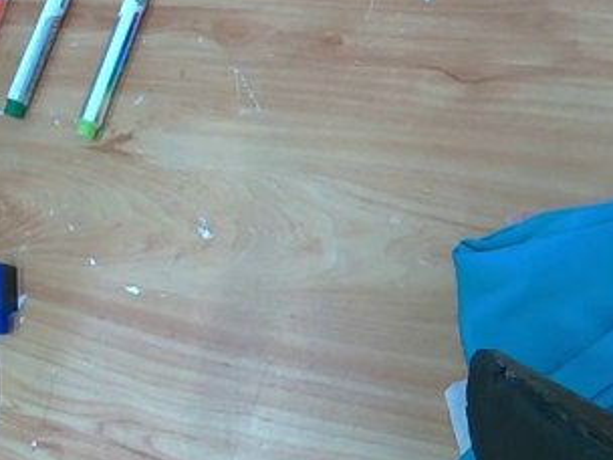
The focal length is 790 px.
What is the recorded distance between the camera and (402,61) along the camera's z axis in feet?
1.098

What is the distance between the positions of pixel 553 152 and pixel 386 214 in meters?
0.068

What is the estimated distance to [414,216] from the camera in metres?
0.321

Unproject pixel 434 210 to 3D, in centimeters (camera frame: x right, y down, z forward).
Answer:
(5.0, -0.7, 31.9)

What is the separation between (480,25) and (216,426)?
0.198 m

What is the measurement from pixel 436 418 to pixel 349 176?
104 mm

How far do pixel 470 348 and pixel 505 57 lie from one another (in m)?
0.121

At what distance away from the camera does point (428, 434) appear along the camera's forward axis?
30.3cm

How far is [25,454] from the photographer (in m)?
0.350

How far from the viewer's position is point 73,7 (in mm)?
389

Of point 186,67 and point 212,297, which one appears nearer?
point 212,297

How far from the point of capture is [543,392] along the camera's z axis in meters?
0.120

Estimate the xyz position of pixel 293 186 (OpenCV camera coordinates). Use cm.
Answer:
(-0.6, -1.8, 33.8)

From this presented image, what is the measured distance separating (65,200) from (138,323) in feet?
0.239

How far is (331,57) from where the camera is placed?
0.344m

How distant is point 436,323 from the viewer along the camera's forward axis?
1.017 feet

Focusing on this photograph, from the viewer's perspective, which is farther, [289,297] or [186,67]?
[186,67]

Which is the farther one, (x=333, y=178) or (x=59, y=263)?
(x=59, y=263)

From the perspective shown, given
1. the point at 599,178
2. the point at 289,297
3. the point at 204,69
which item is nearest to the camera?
the point at 599,178

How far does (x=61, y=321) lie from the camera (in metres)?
0.358

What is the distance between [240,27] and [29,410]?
0.665ft

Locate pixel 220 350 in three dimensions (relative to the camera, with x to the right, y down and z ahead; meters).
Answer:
(-0.037, 0.051, 0.333)

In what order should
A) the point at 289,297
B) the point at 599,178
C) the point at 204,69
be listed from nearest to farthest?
the point at 599,178 < the point at 289,297 < the point at 204,69
